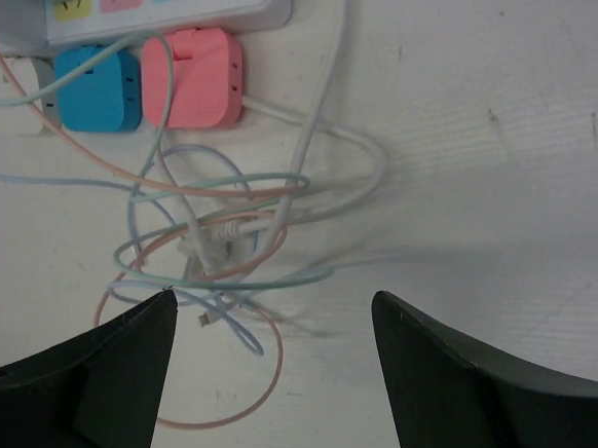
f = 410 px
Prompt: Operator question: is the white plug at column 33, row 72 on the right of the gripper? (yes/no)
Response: no

